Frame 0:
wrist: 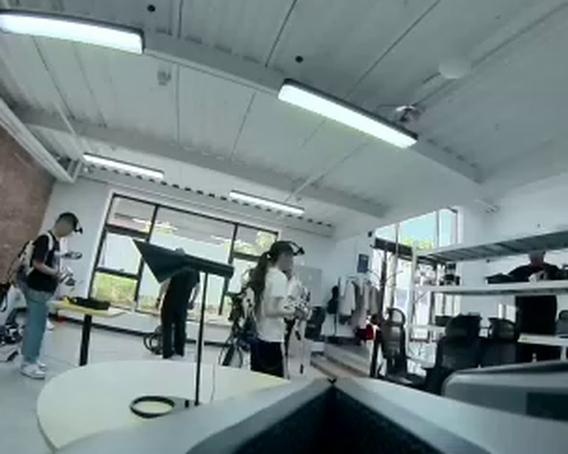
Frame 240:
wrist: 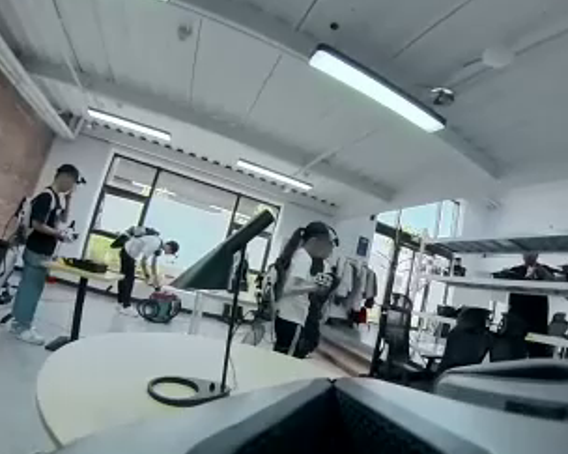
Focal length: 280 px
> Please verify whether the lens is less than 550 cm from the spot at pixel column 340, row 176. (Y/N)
Y.
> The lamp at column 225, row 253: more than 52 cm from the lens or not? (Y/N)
Y.
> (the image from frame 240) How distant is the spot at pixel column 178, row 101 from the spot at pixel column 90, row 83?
111 cm.
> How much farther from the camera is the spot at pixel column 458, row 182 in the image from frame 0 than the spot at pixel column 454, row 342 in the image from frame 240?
146 cm.
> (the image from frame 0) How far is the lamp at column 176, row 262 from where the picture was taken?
74 cm.
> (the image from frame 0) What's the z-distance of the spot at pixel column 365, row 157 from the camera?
298 cm.
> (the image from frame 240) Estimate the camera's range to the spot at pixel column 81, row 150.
425 cm.
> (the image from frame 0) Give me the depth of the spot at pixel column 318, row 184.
386 cm.
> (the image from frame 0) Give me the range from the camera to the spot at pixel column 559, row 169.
181 cm.
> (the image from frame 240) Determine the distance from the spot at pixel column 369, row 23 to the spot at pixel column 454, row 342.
209 cm.
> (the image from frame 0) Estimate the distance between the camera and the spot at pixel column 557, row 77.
127 cm.
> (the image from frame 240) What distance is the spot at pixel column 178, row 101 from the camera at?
315 cm.
